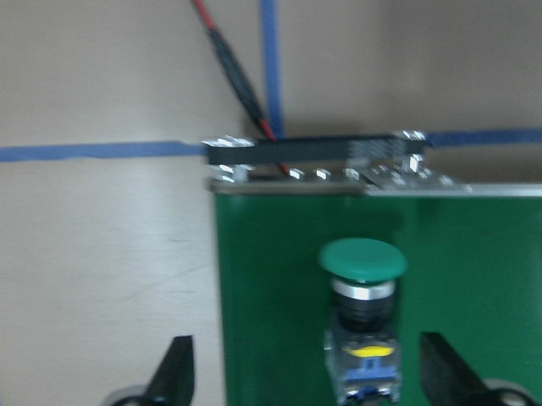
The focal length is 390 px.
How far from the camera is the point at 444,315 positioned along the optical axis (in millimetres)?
217

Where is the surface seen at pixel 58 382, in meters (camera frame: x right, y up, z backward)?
(-0.172, -0.143, -0.313)

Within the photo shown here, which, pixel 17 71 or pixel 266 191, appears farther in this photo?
pixel 17 71

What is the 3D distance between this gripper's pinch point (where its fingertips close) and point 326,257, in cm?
5.5

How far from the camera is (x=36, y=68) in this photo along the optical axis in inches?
9.85

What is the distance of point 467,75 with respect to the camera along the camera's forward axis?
0.827ft

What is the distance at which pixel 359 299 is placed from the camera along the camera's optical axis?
7.78 inches

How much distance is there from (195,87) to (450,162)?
0.584ft

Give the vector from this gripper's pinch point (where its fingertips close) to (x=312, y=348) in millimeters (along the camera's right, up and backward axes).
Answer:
(10, -24, -61)

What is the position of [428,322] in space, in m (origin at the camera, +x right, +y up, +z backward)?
(0.087, -0.066, -0.218)

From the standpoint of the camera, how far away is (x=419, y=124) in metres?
0.260

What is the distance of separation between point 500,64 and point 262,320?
21.8 cm

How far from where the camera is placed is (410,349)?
0.728 feet

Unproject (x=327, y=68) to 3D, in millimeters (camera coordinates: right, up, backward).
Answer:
(35, 87, -251)

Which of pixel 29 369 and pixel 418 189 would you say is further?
pixel 29 369

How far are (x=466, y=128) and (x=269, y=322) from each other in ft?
0.589

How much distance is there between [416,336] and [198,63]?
0.210 metres

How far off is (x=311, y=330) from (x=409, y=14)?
7.86 inches

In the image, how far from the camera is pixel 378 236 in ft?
0.673

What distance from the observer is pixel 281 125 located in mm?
259

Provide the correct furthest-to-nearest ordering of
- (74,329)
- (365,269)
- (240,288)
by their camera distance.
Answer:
(74,329)
(240,288)
(365,269)

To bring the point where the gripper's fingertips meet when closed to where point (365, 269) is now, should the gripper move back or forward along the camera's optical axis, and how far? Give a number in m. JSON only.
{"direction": "forward", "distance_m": 0.032}

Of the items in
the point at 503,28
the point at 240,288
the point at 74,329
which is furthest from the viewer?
the point at 74,329

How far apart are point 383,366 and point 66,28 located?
26.9cm

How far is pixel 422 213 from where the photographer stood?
202mm

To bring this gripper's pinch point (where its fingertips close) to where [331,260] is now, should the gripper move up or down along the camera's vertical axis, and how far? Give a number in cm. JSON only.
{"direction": "up", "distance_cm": 2.9}

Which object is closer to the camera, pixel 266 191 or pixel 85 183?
pixel 266 191
